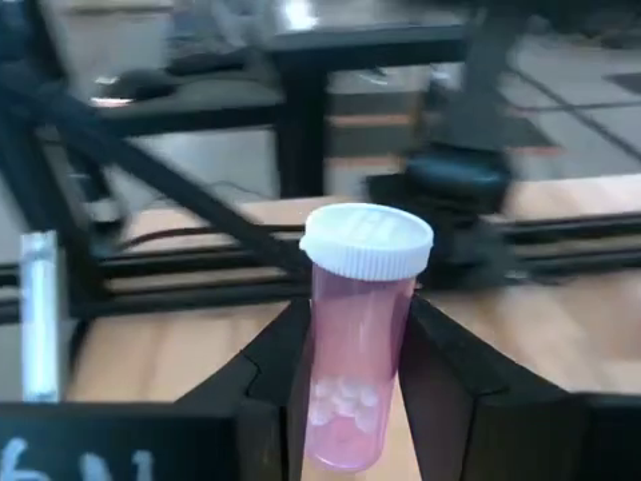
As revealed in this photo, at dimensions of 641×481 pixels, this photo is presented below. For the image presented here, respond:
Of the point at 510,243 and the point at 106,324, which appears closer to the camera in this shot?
the point at 106,324

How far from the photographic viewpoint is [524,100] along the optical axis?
274.6 centimetres

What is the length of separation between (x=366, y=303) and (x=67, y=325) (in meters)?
0.398

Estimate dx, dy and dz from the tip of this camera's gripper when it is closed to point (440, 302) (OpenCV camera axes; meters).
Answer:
(0.107, 0.041, 0.307)

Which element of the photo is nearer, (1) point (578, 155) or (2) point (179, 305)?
(2) point (179, 305)

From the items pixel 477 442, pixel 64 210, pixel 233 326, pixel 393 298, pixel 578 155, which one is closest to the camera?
pixel 477 442

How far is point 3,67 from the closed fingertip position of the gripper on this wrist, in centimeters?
29.5

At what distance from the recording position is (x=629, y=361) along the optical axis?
0.366m

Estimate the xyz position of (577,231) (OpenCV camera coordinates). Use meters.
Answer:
(0.281, -0.009, 0.479)

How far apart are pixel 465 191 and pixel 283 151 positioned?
17.96 inches

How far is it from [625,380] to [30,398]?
47.2 centimetres

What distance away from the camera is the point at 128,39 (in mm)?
850

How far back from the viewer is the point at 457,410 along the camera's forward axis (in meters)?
0.068

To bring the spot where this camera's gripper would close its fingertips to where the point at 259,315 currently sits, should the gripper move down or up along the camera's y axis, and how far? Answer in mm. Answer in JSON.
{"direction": "down", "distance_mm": 52}

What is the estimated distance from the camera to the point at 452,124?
13.85 inches

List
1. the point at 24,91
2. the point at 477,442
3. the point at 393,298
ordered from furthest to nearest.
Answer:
the point at 24,91
the point at 393,298
the point at 477,442

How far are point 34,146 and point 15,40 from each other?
7.2 cm

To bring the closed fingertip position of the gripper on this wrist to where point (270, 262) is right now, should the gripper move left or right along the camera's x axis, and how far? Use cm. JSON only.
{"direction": "left", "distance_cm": 5.2}

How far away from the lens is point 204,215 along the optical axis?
33.4 cm

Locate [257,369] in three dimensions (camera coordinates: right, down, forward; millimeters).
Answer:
(-10, 20, 68)

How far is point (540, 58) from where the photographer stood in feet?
11.364

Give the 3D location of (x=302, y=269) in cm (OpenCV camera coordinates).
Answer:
(-1.7, 2.7, 41.0)

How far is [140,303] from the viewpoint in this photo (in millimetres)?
405

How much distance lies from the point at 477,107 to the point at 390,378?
30.1 cm

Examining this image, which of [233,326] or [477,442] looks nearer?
[477,442]

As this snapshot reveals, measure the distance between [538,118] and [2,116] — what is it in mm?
2807

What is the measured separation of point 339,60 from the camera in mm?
678
